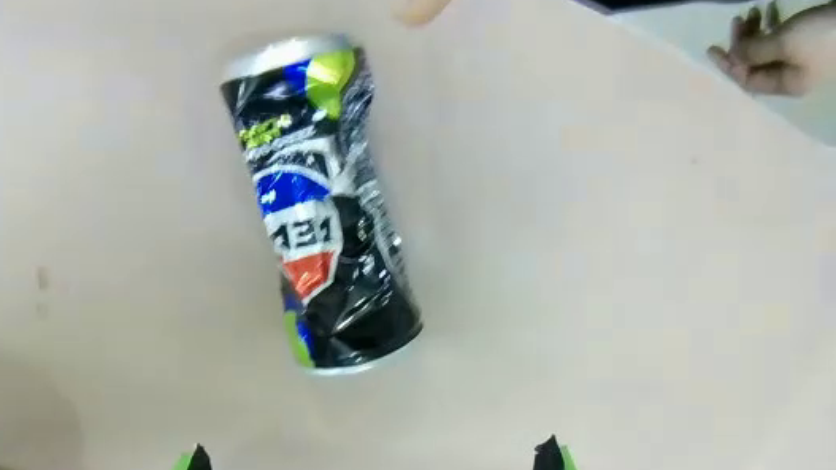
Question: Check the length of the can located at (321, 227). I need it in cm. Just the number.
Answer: 11.0

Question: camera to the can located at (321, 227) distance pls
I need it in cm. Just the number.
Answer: 18.9

